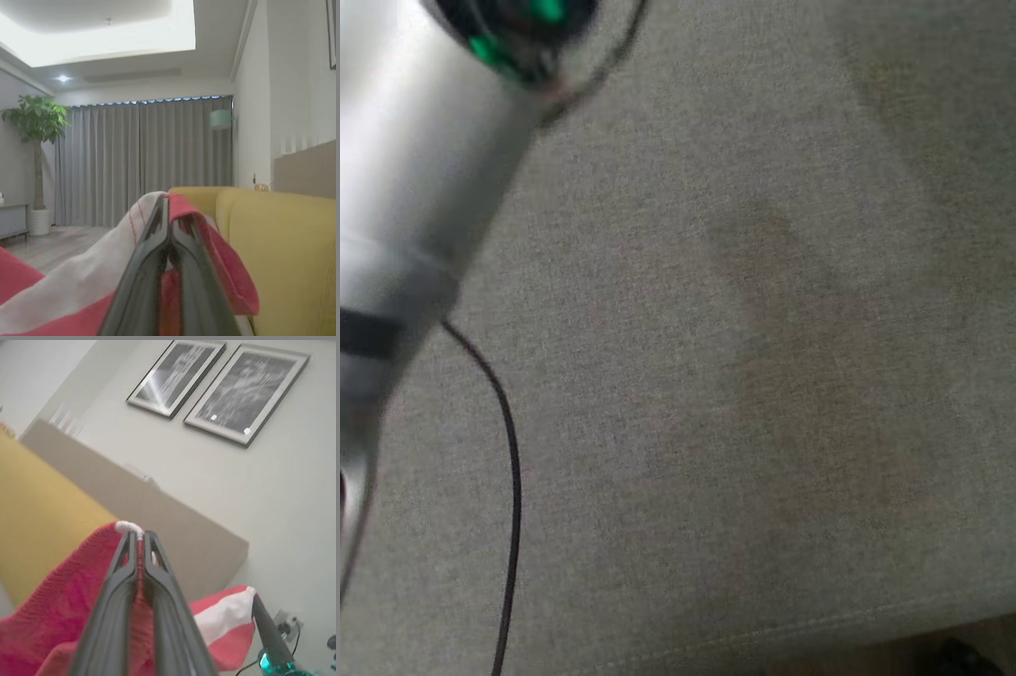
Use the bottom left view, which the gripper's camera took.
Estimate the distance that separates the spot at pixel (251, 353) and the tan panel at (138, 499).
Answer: About 117.3 cm, straight-line.
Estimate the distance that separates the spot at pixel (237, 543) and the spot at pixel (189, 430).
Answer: About 82.6 cm, straight-line.
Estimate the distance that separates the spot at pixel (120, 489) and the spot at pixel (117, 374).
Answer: About 127.5 cm, straight-line.
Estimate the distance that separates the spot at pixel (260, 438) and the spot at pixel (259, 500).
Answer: About 34.0 cm, straight-line.
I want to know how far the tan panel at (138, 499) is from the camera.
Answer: The depth is 99.0 cm.
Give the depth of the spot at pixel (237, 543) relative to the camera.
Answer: Its depth is about 80.3 cm.
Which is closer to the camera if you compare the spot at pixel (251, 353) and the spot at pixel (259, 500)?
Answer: Should be the spot at pixel (259, 500).
